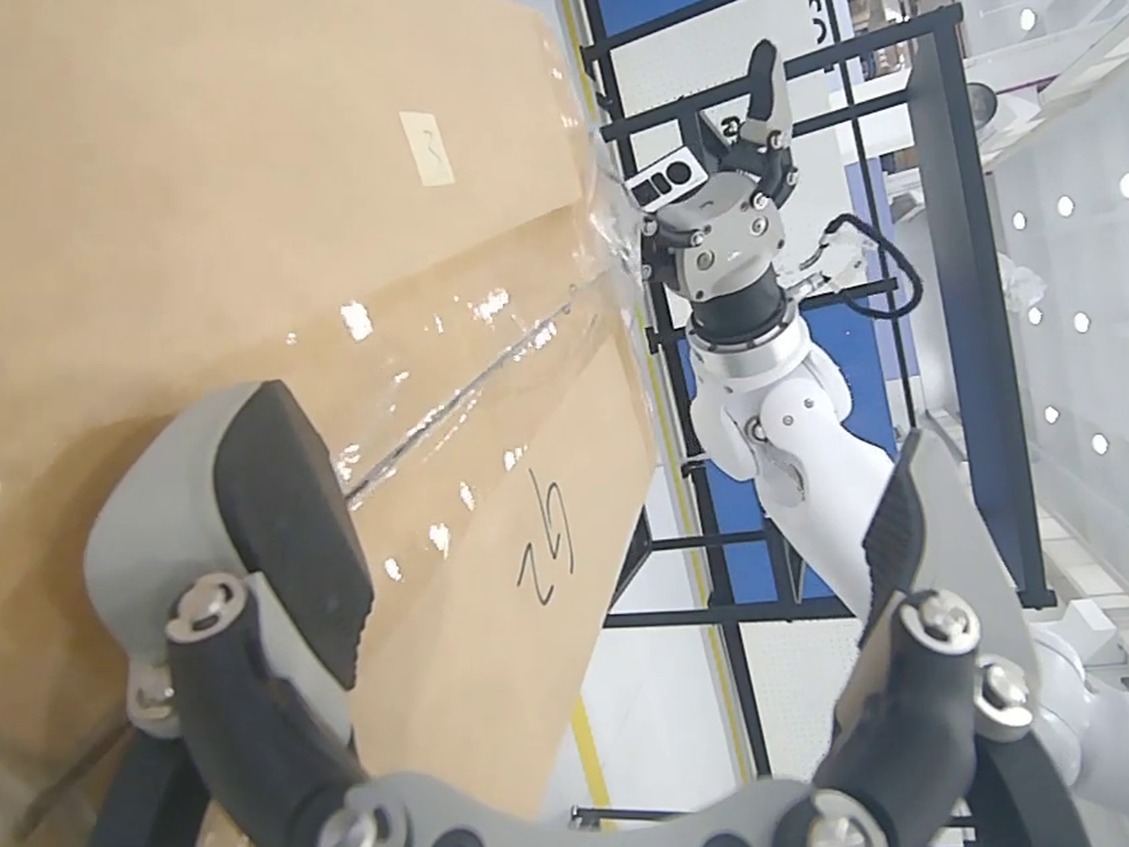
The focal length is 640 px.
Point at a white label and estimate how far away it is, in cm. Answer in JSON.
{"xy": [420, 127], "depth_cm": 17.7}
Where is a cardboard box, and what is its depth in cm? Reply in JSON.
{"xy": [111, 147], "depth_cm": 9.7}
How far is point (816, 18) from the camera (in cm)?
266.0
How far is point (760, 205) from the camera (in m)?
0.36
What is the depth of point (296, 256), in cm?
12.8
